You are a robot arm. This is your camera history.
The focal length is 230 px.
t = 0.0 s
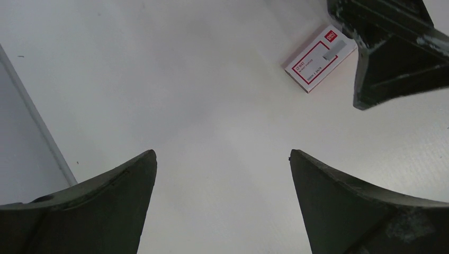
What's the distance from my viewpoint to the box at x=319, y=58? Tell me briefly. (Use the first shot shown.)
The box at x=319, y=58 sits about 25.3 cm away.

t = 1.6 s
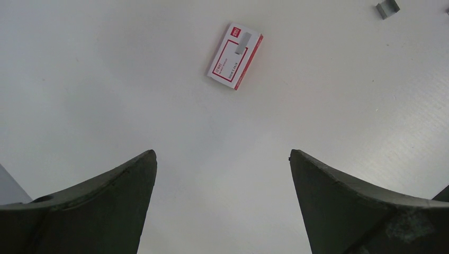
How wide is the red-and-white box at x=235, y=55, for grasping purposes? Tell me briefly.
About 4.2 cm across.

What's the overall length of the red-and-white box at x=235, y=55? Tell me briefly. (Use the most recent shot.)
6.9 cm, roughly.

